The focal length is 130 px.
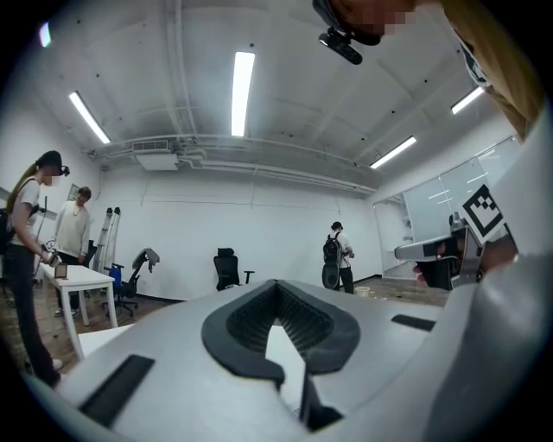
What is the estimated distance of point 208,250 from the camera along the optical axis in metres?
2.349

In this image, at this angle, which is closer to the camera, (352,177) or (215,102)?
(215,102)

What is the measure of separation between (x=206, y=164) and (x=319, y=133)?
2.500 metres

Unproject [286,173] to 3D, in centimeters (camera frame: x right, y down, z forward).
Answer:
(25.6, -97.2, 277.2)

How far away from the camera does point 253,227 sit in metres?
2.717

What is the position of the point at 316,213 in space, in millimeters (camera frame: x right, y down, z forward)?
(1073, -112, 3242)

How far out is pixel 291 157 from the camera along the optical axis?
3313 millimetres

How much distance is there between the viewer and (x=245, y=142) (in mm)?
2531

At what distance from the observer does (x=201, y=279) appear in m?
2.176

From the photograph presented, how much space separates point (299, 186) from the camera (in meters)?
3.305

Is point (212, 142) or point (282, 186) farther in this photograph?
point (282, 186)

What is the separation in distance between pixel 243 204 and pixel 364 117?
3.387 metres

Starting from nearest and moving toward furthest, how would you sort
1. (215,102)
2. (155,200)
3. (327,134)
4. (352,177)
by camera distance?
(215,102) → (155,200) → (327,134) → (352,177)

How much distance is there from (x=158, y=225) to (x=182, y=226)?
0.547m

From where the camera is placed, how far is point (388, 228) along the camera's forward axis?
320.2 cm

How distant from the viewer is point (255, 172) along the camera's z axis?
256.0 centimetres

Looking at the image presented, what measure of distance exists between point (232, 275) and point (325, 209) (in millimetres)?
2751

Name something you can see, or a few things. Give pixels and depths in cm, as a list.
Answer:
- office chair (226, 270): 216.7 cm
